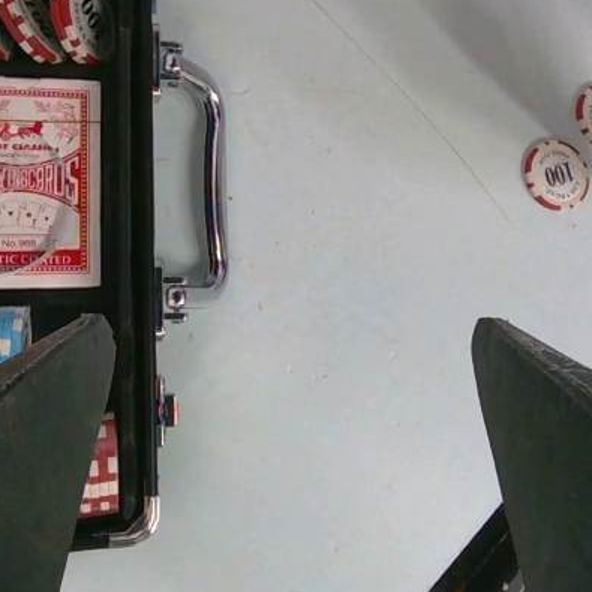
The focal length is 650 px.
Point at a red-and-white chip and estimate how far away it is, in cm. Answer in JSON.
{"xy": [555, 170], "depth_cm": 36.0}
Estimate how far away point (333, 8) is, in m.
0.342
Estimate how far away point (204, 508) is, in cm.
29.3
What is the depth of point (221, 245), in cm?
30.4
